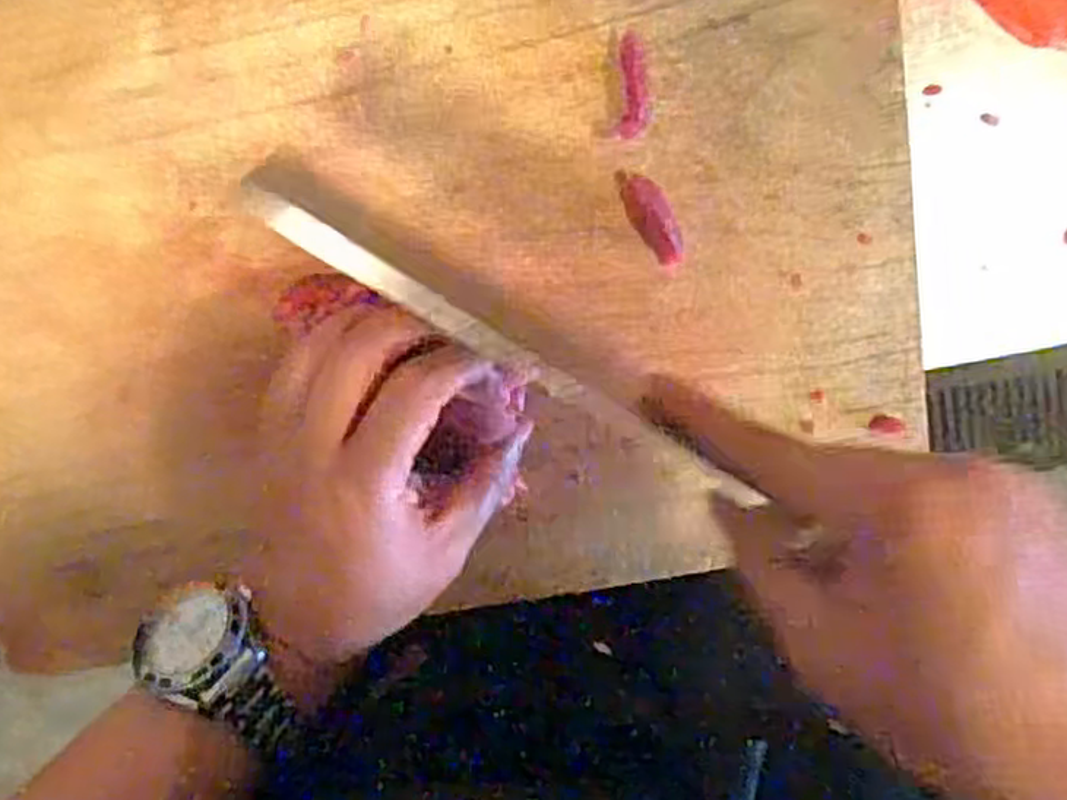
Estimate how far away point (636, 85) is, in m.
0.36
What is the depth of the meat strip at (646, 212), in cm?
37.6
